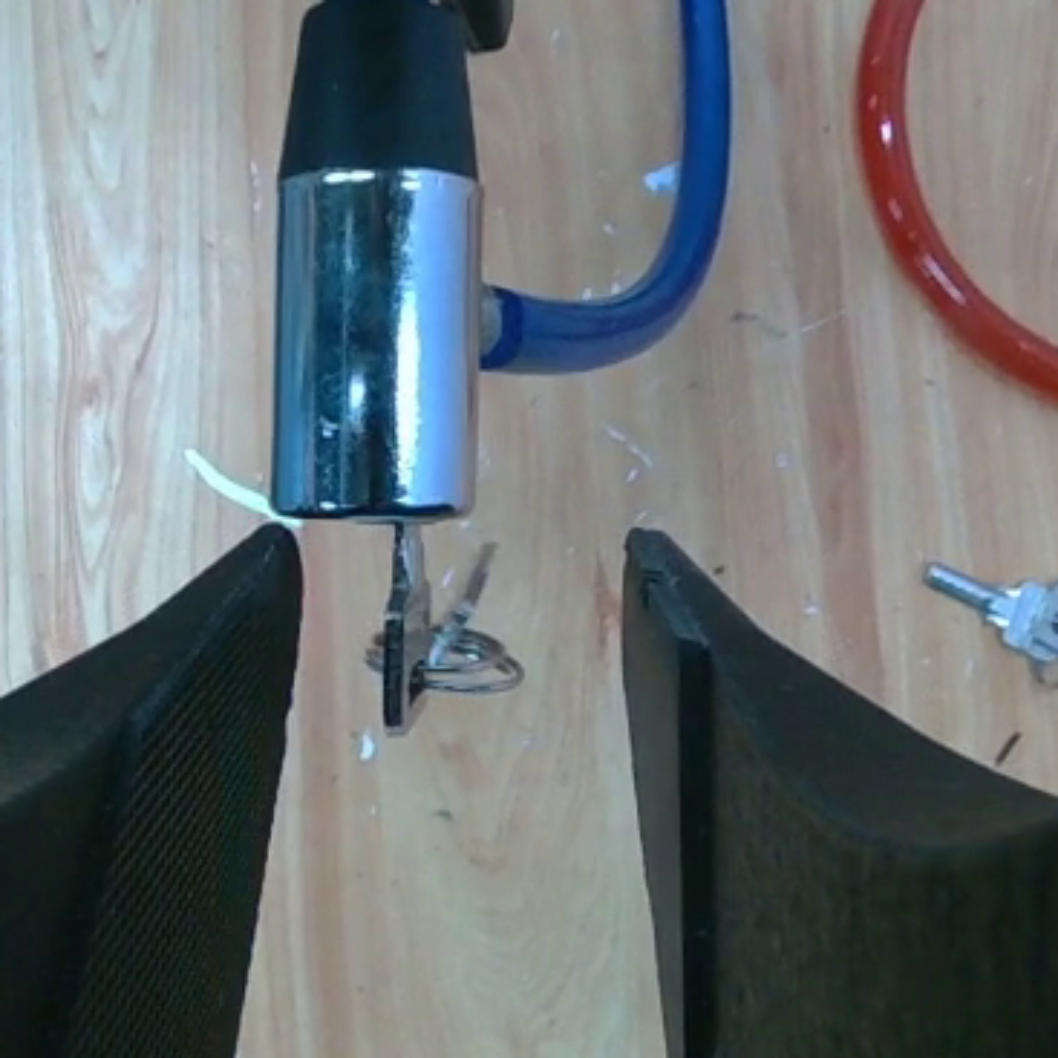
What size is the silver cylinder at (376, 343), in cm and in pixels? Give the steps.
True size ≈ 3.8 cm
Endpoints: (372, 516), (382, 170)
Size in pixels = √((382 - 372)² + (516 - 170)²) = 346 px
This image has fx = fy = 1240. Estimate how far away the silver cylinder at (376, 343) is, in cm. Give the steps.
Depth = focal length · true size / size in pixels = 1240 · 3.8 / 346 = 13.6 cm
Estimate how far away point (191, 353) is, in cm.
31.5
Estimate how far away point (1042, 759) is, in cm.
32.9
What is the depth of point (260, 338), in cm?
31.7
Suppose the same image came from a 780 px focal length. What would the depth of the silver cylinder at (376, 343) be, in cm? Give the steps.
Depth = focal length · true size / size in pixels = 780 · 3.8 / 346 = 8.6 cm
